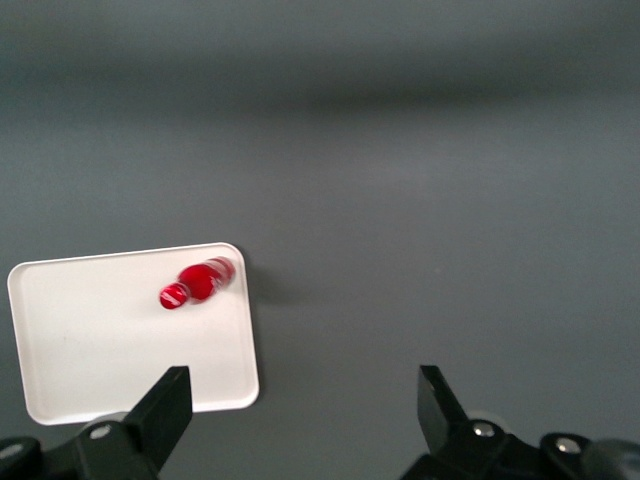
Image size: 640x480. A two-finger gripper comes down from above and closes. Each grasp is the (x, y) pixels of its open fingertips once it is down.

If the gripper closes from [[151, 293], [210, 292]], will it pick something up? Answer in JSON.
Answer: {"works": true}

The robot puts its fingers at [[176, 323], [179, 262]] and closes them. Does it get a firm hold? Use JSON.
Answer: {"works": true}

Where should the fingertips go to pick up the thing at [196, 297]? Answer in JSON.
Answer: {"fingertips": [[177, 271], [196, 307]]}

